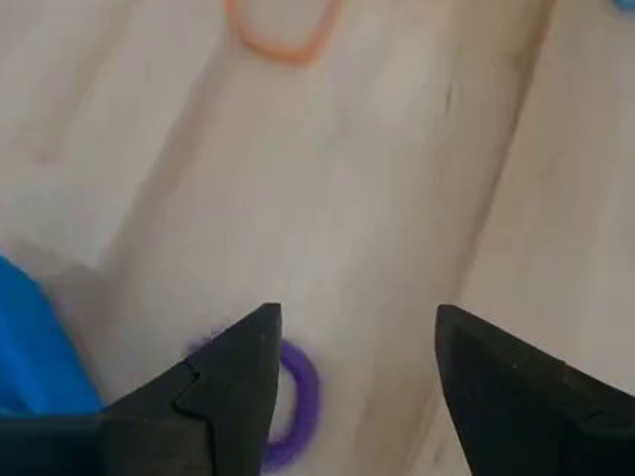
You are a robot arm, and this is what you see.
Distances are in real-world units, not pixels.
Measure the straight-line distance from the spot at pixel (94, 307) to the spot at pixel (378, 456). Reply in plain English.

The distance is about 123 mm.

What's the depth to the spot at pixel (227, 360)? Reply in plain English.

The depth is 73 mm.

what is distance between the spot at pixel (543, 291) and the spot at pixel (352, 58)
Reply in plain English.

127 mm or so.

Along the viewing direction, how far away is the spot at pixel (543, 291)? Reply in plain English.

About 177 mm.

